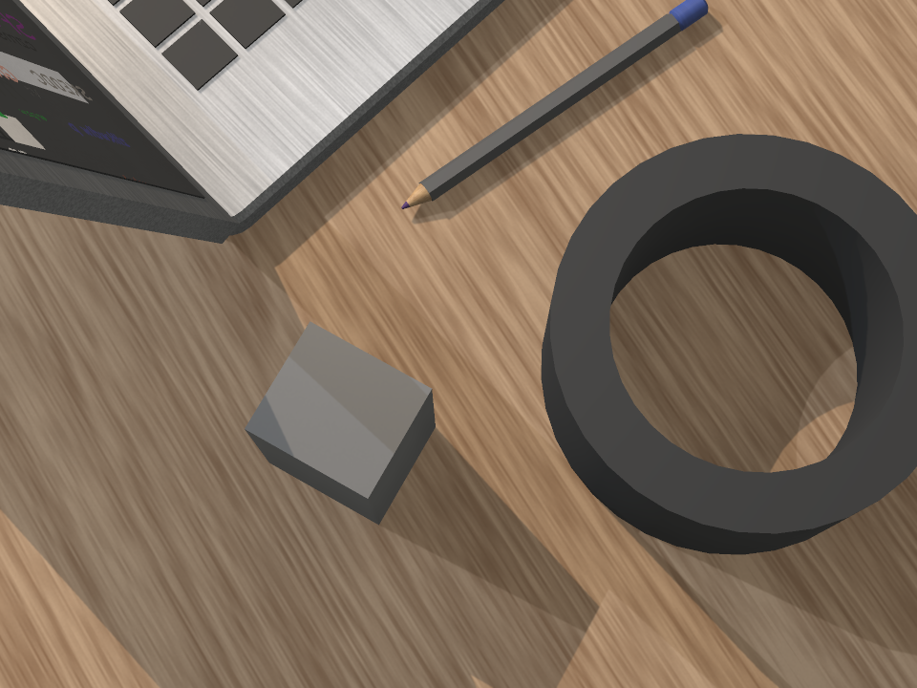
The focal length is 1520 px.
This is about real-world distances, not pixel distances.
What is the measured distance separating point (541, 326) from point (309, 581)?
0.324 feet

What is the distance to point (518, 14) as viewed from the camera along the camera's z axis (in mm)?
468

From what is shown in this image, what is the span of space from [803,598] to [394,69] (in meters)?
0.192

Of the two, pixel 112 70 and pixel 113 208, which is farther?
pixel 112 70

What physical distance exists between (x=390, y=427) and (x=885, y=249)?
0.138 m

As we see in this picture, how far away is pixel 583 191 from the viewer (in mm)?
454

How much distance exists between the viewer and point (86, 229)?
17.80 inches

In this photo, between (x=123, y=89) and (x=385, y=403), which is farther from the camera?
(x=123, y=89)

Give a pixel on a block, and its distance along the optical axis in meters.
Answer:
(344, 422), 0.386 meters

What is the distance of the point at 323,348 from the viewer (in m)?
0.391

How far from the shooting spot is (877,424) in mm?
388

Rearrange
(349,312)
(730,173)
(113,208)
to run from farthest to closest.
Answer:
(349,312), (730,173), (113,208)

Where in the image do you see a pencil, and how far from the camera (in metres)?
[557,101], 0.454 metres

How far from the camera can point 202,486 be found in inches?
17.05

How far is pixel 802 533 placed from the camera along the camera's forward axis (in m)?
0.391

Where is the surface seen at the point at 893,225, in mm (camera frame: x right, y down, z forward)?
(114, -31, 401)

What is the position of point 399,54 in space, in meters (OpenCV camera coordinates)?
(-0.017, -0.086, 0.452)

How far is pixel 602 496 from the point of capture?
0.424 meters

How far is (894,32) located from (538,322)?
14.3 cm
